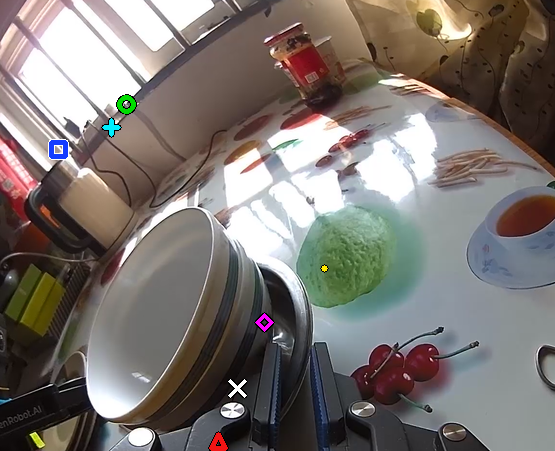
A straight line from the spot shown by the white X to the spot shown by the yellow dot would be 0.12 metres long.
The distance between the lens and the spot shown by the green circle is 0.63 metres.
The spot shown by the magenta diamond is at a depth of 0.12 metres.
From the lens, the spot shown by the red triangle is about 0.06 metres away.
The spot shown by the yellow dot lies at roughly 0.20 metres from the camera.
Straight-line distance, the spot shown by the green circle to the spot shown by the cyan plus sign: 0.08 metres.
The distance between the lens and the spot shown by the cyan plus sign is 0.66 metres.
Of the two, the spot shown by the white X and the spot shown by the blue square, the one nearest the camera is the spot shown by the white X.
